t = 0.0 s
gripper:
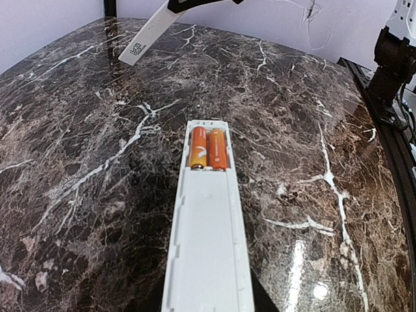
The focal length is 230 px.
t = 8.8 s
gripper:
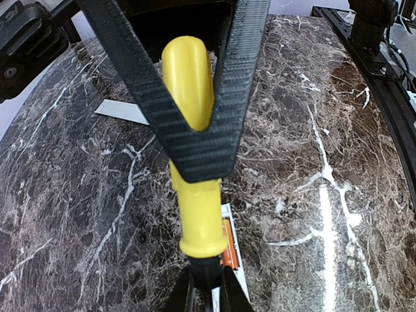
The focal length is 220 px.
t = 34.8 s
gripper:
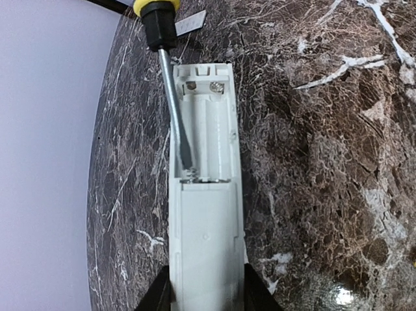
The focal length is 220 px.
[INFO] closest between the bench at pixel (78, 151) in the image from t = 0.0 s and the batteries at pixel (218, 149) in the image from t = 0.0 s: The batteries.
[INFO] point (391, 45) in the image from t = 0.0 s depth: 308 millimeters.
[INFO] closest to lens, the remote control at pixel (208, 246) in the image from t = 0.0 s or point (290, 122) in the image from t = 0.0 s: The remote control at pixel (208, 246) in the image from t = 0.0 s.
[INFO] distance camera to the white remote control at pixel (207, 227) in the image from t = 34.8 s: 82 millimeters.
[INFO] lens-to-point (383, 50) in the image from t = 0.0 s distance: 325 millimeters.
